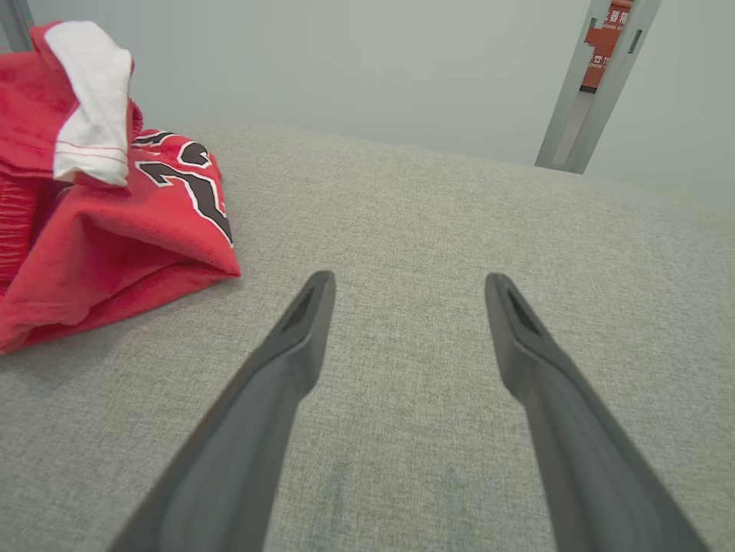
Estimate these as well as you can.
Of the spot at x=106, y=303 and the spot at x=585, y=126, the lower depth value goes to the spot at x=106, y=303.
The z-distance from the camera to the spot at x=187, y=509 is 2 inches.
The garment at x=63, y=222 is at a depth of 6 inches.
